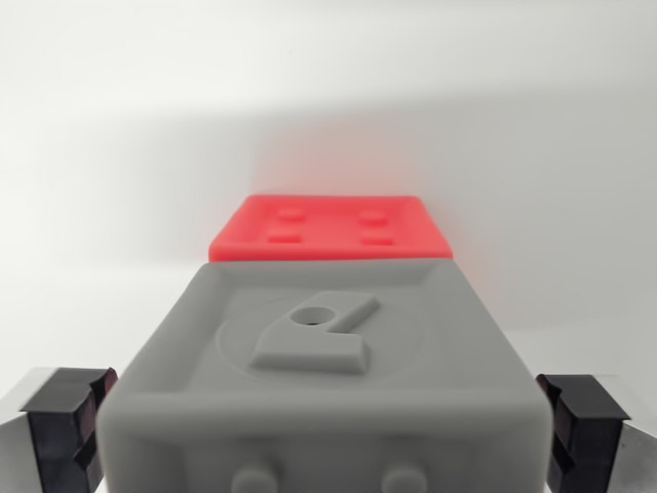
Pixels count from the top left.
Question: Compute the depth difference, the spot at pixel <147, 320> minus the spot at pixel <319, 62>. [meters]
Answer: 0.024m

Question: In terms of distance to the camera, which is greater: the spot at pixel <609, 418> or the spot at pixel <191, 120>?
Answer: The spot at pixel <191, 120>

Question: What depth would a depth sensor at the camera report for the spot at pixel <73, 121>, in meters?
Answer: 0.156m

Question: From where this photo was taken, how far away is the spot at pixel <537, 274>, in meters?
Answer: 0.169m

